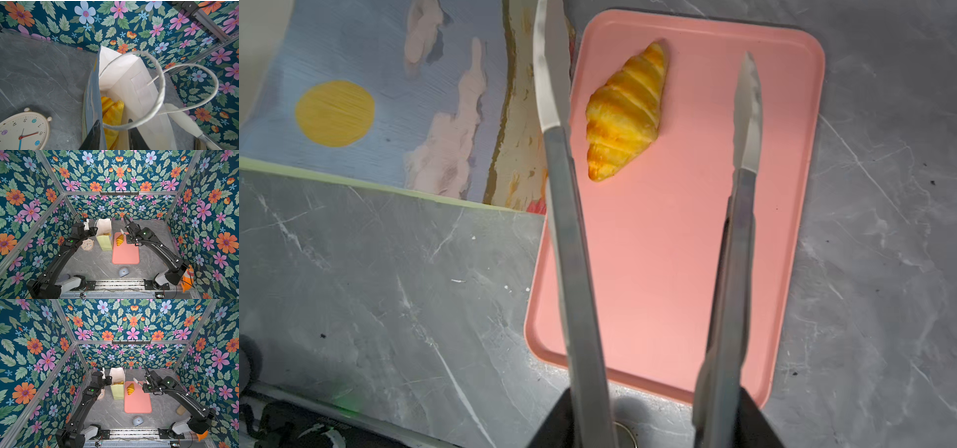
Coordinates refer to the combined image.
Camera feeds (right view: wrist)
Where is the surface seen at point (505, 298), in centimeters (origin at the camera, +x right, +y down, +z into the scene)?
(-10.2, 8.2, 41.5)

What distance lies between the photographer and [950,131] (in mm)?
275

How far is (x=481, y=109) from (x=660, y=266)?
218 mm

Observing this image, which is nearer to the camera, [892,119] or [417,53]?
[417,53]

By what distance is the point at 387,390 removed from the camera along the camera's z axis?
0.457 m

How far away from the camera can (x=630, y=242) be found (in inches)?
14.47

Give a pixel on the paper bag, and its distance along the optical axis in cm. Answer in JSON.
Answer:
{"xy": [372, 82], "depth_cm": 18.6}

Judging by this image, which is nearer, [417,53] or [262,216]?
[417,53]

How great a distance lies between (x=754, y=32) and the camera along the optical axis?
0.333 meters

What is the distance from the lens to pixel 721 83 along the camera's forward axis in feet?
1.129

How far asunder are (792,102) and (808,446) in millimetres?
330

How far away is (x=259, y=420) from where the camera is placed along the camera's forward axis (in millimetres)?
491

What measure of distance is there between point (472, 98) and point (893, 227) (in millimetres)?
393

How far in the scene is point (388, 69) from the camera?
0.192 meters

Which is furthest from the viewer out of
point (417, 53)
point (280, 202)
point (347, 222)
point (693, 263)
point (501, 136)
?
point (280, 202)

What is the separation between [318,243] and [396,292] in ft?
0.428

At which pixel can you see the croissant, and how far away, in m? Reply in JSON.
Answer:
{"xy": [626, 112], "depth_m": 0.329}

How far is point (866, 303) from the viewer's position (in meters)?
0.294

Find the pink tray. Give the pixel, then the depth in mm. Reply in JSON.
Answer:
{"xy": [670, 261], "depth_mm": 353}

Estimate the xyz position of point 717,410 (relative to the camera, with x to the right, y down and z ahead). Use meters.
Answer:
(0.027, 0.039, 0.071)
